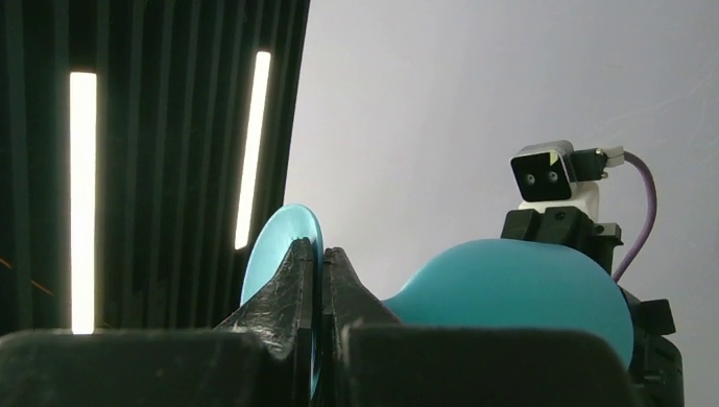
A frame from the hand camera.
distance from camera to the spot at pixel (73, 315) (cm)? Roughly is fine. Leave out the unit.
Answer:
174
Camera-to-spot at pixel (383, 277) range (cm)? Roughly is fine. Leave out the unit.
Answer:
88
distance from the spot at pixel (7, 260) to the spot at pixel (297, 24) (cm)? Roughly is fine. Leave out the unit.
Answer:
173
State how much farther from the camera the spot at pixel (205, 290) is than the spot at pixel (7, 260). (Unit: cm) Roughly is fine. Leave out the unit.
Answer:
100
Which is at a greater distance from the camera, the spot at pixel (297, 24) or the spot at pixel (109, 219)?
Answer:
spot at pixel (297, 24)
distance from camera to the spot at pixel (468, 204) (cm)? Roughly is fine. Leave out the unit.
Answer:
78
